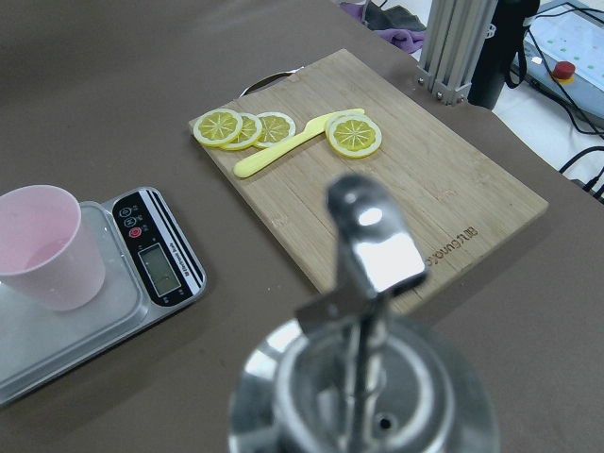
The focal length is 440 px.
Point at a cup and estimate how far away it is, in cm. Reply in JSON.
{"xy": [51, 260], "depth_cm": 29.1}
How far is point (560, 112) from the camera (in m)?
0.66
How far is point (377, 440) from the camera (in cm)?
16.4
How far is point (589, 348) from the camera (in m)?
0.37
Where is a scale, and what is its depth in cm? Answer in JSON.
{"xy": [156, 274], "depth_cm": 39.7}
